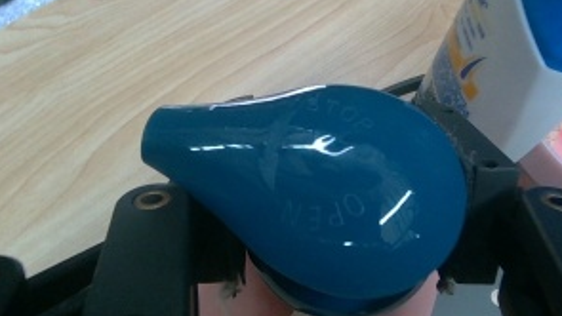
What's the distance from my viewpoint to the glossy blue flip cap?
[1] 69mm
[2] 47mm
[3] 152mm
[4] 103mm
1
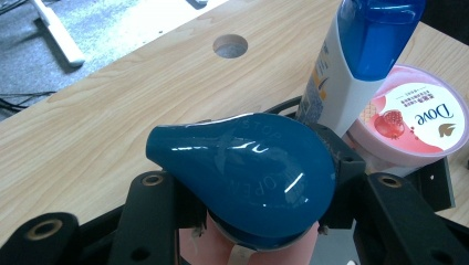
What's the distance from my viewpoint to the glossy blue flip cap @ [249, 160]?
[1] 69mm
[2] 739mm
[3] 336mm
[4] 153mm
1
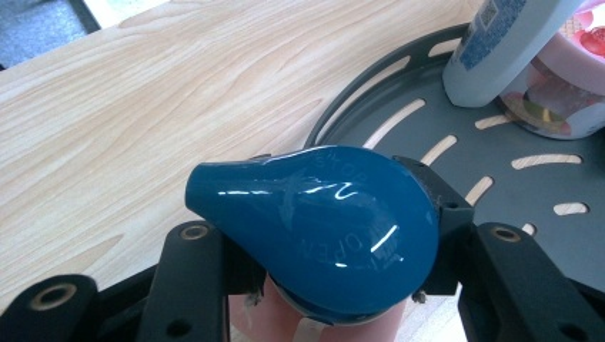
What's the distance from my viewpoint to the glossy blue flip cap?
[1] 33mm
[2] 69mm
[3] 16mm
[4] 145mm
2
